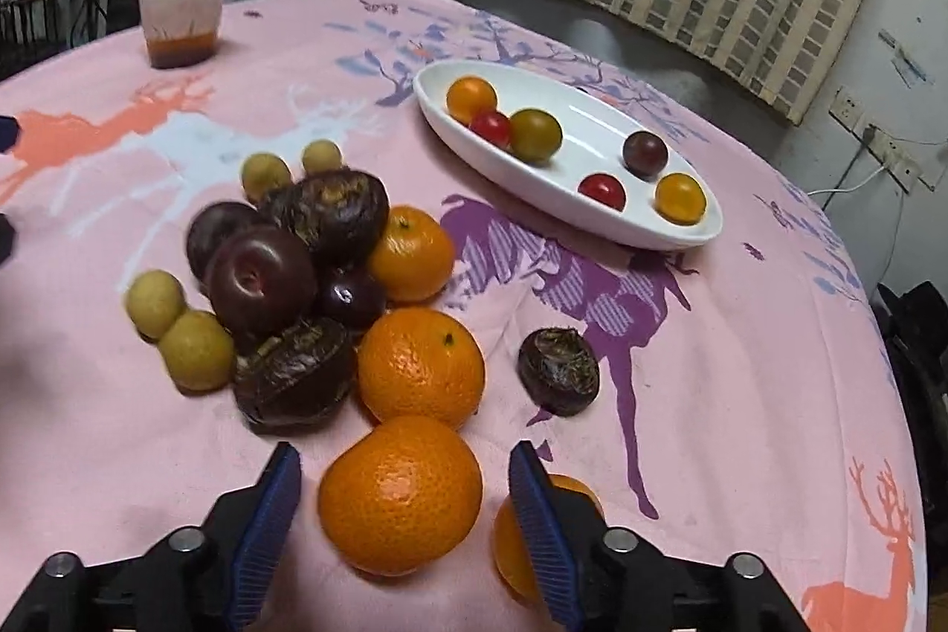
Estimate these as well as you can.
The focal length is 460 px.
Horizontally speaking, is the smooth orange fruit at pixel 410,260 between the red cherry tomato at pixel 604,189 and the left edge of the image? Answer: yes
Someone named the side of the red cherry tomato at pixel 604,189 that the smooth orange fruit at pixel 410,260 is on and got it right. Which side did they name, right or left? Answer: left
